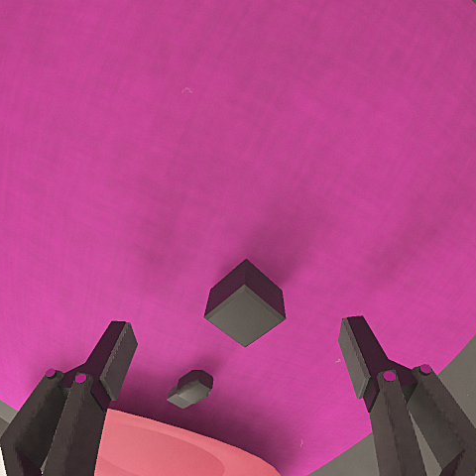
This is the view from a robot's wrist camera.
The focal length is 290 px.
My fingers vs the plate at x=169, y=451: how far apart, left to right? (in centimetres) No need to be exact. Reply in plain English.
The side offset from the fingertips to the plate at x=169, y=451 works out to 7 cm to the left.
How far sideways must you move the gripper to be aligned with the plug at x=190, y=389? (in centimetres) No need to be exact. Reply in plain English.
Taken left-right from the claw, the plug at x=190, y=389 is located 3 cm to the left.
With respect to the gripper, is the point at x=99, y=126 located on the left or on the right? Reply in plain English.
With respect to the fingers, the point at x=99, y=126 is located on the left.
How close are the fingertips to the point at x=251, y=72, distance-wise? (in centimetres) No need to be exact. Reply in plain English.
From the end effector fingertips to the point at x=251, y=72 it is 11 cm.
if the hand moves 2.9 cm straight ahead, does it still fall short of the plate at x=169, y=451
No
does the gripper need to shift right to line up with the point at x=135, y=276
No
